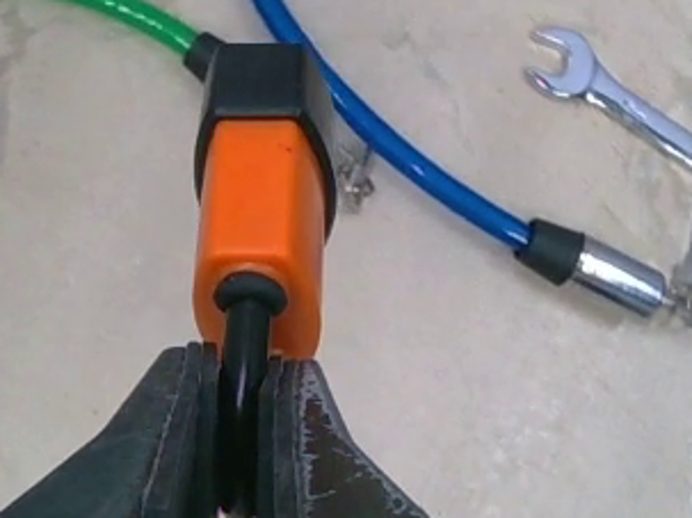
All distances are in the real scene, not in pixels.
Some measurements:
dist the spot at (485, 188) to the spot at (101, 238)? Reply in plain English. Answer: Around 16.4 centimeters.
In this image, which is closer: the spot at (206, 400) or the spot at (485, 188)? Reply in plain English. Answer: That would be the spot at (206, 400).
quick q: the spot at (208, 423) under 21 centimeters from the cam? Answer: yep
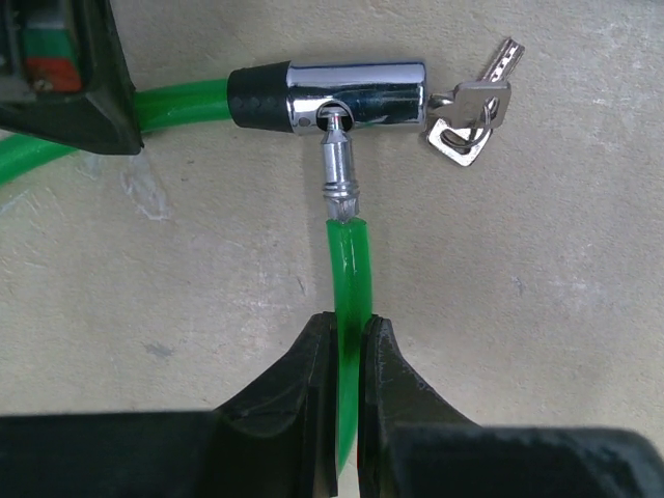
dist the spot at (413, 64) to the spot at (307, 21)? Reply in plain English. Answer: Around 3.9 centimeters.
In this image, which is closer: the spot at (253, 408) or the spot at (367, 272)? Reply in plain English. Answer: That would be the spot at (253, 408).
quick q: the spot at (461, 476) under 6 centimeters from the cam? Answer: yep
